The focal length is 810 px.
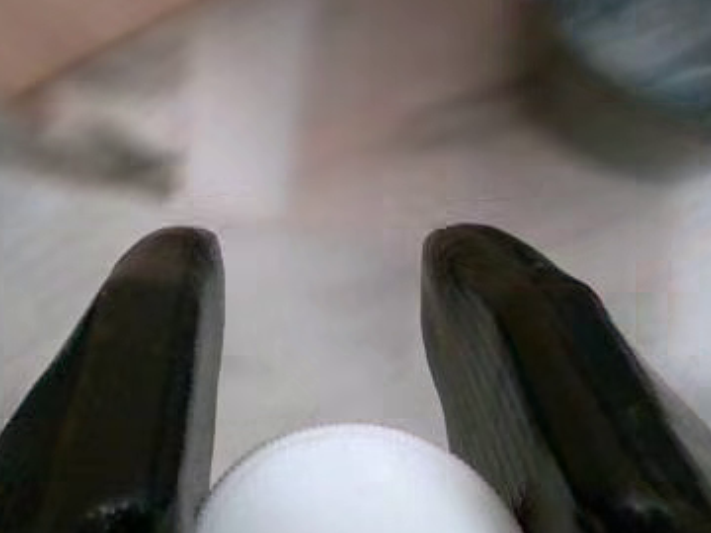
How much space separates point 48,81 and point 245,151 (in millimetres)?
223

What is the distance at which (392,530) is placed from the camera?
0.207 ft

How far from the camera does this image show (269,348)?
2.423 feet

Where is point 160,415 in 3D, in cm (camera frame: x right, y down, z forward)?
(-1.5, 1.1, 6.0)

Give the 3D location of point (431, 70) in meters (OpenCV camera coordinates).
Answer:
(0.073, -0.193, 0.785)

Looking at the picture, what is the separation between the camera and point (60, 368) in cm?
6.6

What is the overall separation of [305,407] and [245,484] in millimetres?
665

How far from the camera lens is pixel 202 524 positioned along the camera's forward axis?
65 mm

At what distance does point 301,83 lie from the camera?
781 mm

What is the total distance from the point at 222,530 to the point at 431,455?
0.02 metres

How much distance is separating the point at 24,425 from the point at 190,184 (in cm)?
72.4

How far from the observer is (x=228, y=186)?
767 mm

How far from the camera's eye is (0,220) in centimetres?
78.4

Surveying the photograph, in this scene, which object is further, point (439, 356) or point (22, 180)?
point (22, 180)

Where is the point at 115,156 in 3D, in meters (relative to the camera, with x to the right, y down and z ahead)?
(-0.240, -0.109, 0.774)

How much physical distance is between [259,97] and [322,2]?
11.7 centimetres

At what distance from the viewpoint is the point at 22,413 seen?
0.06 m

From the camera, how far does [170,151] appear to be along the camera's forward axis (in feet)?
2.53
